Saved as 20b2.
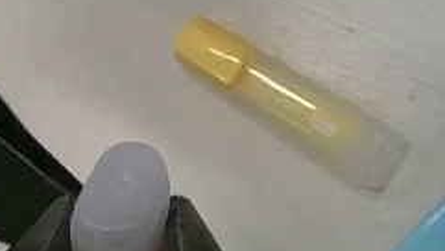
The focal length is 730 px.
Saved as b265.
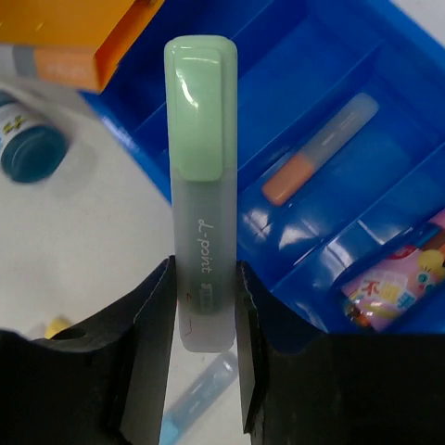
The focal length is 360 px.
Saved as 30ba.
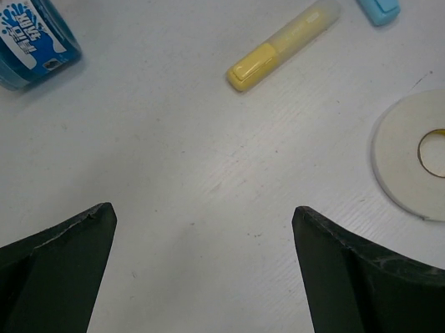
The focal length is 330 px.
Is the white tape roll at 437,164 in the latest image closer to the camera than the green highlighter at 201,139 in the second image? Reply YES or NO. NO
